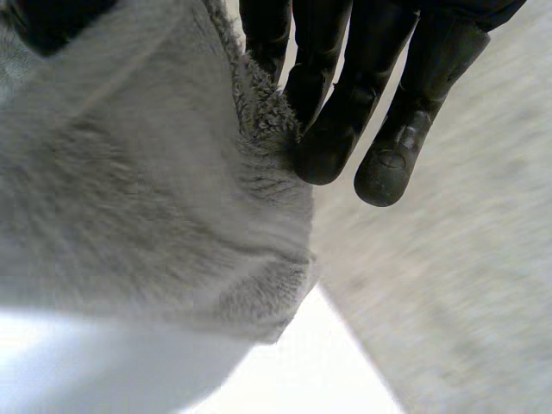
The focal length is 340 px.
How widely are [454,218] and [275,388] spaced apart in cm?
39.7

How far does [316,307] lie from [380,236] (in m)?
0.175

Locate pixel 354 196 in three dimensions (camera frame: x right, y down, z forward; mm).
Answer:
(156, -15, 657)

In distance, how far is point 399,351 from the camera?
60.2 centimetres

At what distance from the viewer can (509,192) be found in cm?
53.9

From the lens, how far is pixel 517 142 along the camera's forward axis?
21.13 inches

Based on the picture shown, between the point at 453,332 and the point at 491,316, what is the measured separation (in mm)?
64

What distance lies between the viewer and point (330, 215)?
2.217 ft

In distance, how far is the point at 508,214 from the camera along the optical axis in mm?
538

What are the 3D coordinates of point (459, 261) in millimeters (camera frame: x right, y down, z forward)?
(312, 97, 566)

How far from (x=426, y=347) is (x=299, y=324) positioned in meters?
0.230

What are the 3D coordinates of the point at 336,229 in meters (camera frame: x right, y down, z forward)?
(0.125, 0.050, 0.668)

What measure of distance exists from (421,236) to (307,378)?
0.307 metres

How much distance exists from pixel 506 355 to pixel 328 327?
0.280 m

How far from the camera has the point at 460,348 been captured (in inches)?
21.99

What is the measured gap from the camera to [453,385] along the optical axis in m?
0.560

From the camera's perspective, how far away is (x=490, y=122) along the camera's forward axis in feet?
1.824

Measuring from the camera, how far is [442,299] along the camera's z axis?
575 millimetres
